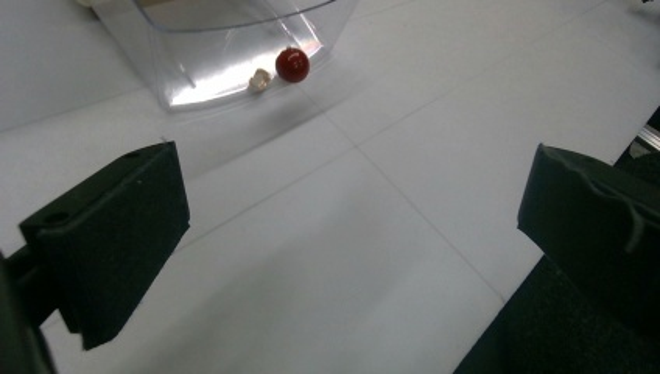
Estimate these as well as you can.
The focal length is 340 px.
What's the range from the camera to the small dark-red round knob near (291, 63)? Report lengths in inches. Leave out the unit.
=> 6.6
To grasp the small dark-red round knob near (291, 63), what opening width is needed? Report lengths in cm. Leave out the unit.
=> 1.6
